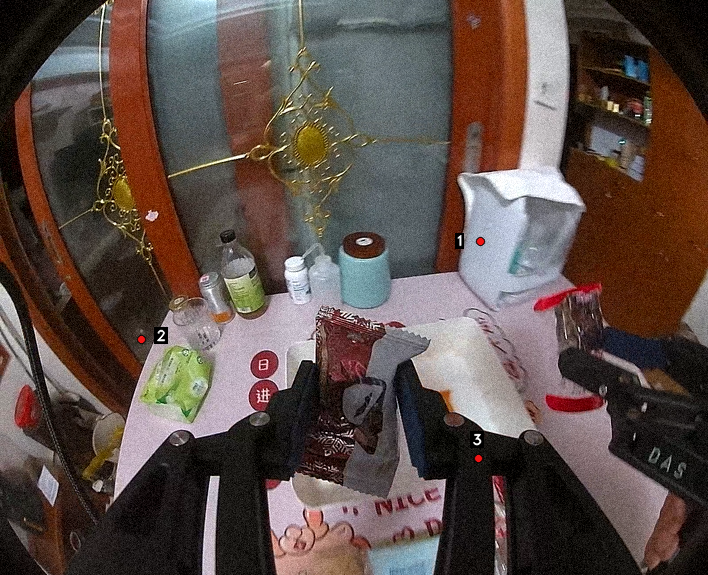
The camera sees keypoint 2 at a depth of 71.7 centimeters.
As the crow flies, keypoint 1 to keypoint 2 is 103.1 centimeters.
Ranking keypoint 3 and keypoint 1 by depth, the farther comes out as keypoint 1.
